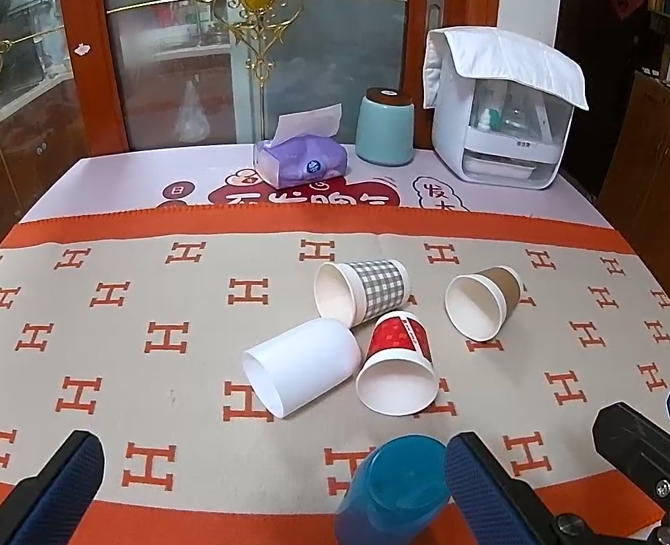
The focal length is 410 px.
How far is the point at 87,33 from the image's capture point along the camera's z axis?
593 mm

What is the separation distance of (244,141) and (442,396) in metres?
0.696

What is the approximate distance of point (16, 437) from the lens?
10.78 inches

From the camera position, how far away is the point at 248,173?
0.696 m

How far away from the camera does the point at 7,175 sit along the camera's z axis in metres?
0.804

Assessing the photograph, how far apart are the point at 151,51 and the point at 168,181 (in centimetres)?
30.4

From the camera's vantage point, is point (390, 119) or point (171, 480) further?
point (390, 119)

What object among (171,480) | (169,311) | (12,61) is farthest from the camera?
(12,61)

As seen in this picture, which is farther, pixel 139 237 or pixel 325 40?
pixel 325 40

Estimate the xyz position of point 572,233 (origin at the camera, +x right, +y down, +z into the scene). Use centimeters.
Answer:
(43.4, -8.1, 64.7)

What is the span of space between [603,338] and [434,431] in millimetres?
301

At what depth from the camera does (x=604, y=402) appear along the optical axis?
1.232 feet

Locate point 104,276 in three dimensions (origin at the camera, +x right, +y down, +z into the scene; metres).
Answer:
(-0.292, -0.001, 0.459)

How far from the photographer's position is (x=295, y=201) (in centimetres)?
62.6

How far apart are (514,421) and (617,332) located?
0.256 m

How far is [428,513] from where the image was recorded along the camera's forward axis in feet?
0.651

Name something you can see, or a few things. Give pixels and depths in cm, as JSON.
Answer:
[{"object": "H-pattern cloth", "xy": [113, 336], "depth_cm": 38.6}]

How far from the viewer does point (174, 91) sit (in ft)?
2.444
